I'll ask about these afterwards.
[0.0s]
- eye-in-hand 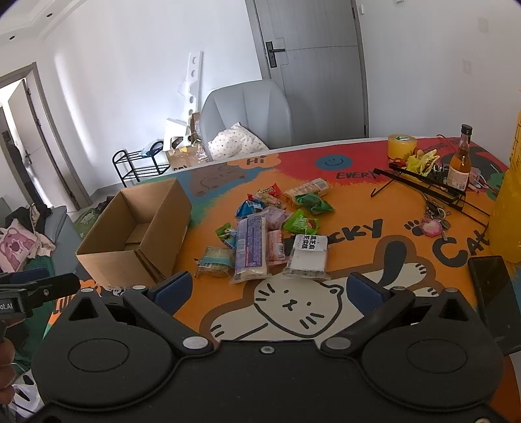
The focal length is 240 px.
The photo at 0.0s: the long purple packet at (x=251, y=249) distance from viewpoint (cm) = 36.4
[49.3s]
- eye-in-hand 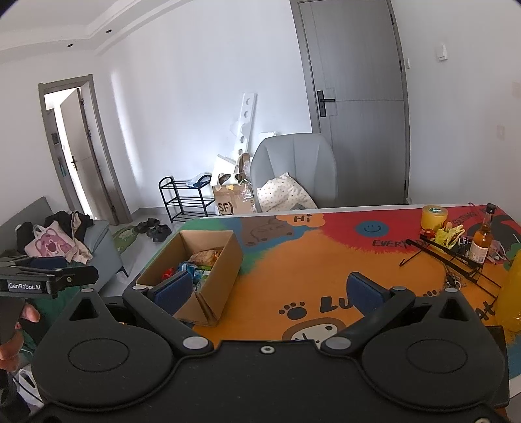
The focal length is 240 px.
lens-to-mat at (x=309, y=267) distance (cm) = 55.5
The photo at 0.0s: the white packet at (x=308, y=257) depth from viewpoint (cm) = 34.2
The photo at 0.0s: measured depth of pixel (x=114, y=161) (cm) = 216.7
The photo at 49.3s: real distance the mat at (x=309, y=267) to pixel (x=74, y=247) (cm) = 180.0
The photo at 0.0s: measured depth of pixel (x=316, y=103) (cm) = 196.5
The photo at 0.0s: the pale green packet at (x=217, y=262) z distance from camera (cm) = 37.2
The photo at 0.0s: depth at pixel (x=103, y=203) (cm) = 234.3
